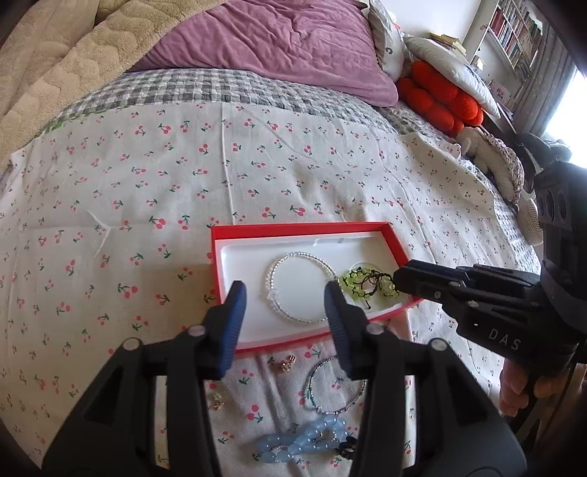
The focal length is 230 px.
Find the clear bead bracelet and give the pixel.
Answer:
(299, 288)

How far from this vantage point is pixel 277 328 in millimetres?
151

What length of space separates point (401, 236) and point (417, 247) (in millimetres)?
33

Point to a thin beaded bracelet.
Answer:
[336, 385]

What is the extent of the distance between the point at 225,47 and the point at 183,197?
0.411 meters

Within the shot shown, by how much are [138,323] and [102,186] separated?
16.1 cm

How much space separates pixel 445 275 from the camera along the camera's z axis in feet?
0.407

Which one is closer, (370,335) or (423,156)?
(370,335)

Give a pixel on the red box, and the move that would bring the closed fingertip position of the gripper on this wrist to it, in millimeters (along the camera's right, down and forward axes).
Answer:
[257,231], offset (-21, -35, 48)

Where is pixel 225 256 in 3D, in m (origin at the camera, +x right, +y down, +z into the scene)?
(-0.045, 0.019, 0.169)

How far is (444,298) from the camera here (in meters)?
0.108

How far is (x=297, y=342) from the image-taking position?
0.428 ft

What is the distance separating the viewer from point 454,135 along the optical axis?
0.656 metres

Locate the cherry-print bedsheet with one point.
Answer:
(147, 184)

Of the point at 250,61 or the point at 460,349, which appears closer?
the point at 460,349

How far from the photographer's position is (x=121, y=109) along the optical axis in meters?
0.227

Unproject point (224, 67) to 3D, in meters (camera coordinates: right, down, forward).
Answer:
(-0.137, -0.377, 0.407)

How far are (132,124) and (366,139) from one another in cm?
38.9

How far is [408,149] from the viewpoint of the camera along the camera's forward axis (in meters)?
0.425

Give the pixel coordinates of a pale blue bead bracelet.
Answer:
(301, 440)

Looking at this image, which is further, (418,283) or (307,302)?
(307,302)

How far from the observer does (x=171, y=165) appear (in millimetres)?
249
